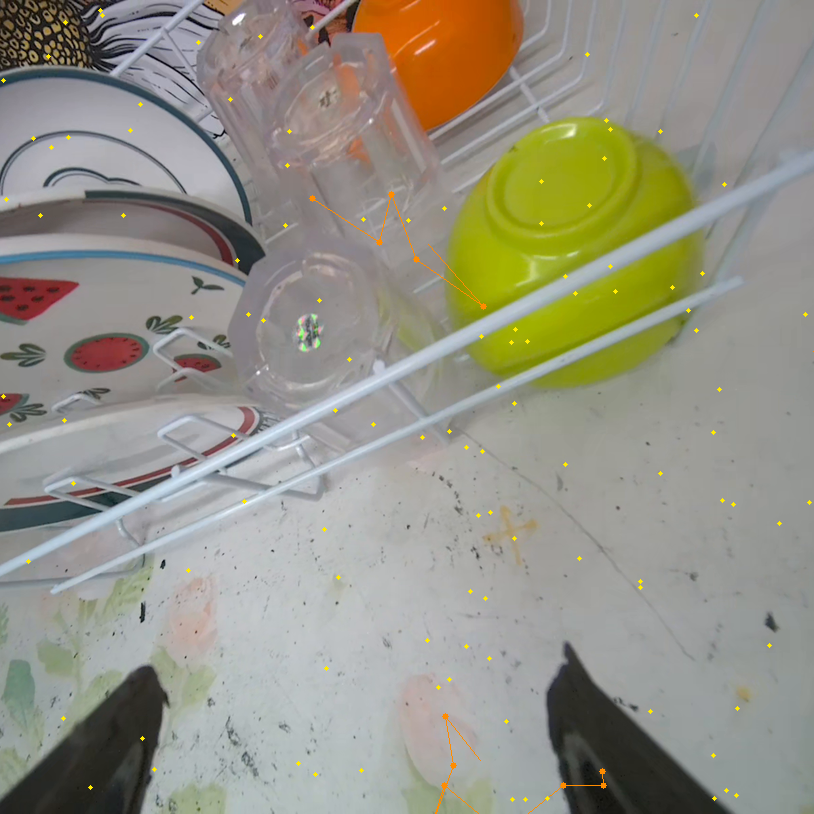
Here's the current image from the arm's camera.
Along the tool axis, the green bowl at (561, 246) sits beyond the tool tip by 11 cm.
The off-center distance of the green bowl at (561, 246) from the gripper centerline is 8 cm right.
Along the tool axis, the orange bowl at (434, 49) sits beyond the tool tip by 27 cm.
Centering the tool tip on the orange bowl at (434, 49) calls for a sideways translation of 5 cm right.
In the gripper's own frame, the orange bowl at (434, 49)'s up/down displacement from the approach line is 15 cm up.
